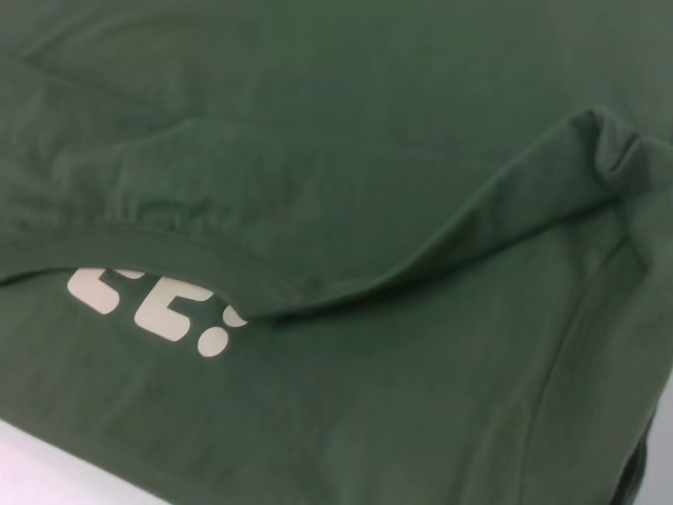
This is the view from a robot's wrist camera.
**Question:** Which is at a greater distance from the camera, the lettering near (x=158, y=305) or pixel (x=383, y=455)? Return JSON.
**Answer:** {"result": "lettering near (x=158, y=305)"}

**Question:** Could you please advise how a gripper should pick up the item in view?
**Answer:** Pinch a raised fold of the fabric gently and lift it slowly so that it doesn't snag or stretch.

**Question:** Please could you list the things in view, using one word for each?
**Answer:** Shirt

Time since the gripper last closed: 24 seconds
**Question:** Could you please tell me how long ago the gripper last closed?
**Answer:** The gripper last closed 24 seconds ago.

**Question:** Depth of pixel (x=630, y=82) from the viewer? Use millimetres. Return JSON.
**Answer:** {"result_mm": 300}

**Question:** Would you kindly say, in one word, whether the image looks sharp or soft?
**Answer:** Soft

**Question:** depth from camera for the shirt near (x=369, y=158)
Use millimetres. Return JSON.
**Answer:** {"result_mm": 311}

